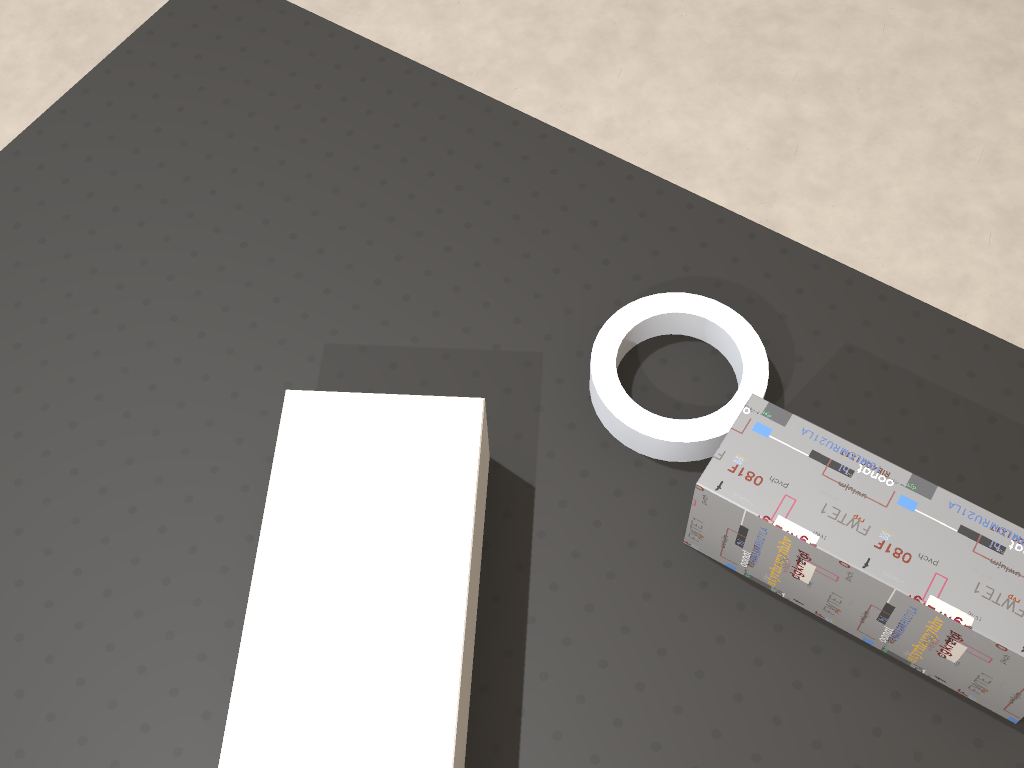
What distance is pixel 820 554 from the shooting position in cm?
66.5

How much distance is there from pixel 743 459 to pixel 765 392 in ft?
0.322

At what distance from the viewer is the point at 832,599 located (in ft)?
2.281

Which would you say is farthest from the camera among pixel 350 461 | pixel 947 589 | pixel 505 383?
pixel 505 383

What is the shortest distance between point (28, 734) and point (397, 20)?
1.626 m

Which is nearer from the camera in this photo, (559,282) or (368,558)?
(368,558)

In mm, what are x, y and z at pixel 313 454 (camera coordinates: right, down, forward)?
(-107, 38, 703)

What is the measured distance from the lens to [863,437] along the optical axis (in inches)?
30.67

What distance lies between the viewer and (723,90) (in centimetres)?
202.4

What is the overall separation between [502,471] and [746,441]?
0.154 metres

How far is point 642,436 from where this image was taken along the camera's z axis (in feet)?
2.490

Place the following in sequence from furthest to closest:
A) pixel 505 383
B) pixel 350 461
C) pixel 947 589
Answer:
1. pixel 505 383
2. pixel 350 461
3. pixel 947 589

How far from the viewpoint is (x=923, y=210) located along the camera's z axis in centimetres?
189.1

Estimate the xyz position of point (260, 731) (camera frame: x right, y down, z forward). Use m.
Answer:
(-0.121, 0.167, 0.624)

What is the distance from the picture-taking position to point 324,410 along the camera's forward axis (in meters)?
0.717

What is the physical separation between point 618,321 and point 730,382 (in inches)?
3.10

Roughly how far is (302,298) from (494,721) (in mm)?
305

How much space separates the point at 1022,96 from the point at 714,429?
1490 mm

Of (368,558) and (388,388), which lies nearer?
(368,558)

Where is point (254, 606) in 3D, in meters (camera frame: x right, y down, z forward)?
(-0.130, 0.112, 0.658)

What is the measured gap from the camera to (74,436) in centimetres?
79.2

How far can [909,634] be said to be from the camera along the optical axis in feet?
2.221

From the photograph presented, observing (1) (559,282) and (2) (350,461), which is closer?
(2) (350,461)
